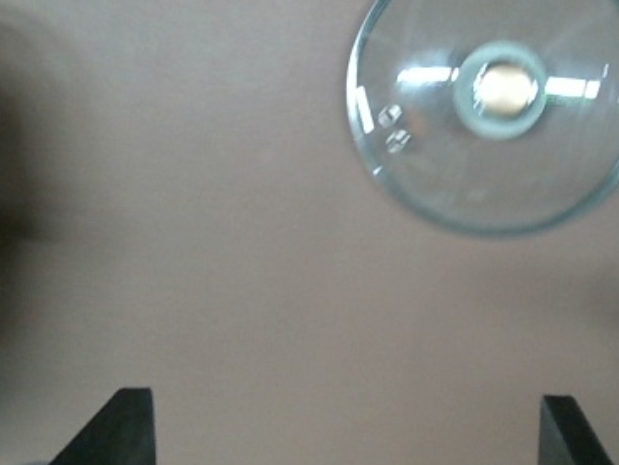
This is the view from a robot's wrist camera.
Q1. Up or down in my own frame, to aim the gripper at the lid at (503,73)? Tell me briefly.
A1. Shift up.

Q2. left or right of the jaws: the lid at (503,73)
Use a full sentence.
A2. Relative to the end effector, the lid at (503,73) falls on the right.

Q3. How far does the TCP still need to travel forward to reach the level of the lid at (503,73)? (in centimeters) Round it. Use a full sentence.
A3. Depth-wise, along the approach, the lid at (503,73) lies in front of the fingers by 37 centimeters.

